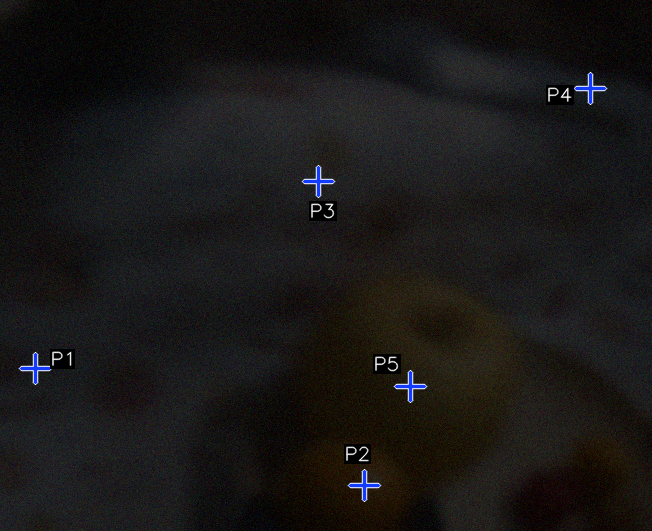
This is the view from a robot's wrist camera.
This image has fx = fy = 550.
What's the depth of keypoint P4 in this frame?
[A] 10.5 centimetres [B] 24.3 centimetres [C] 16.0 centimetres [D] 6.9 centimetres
B
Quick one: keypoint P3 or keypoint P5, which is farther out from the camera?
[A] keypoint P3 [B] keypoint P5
A
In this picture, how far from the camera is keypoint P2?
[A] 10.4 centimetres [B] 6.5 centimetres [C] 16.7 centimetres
A
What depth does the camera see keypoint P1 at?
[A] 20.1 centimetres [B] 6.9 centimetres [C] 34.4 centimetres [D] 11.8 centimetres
A
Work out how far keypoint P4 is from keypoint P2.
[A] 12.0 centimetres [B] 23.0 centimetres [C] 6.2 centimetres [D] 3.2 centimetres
B
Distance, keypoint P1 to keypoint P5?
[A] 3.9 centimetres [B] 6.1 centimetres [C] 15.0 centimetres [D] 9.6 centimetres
C
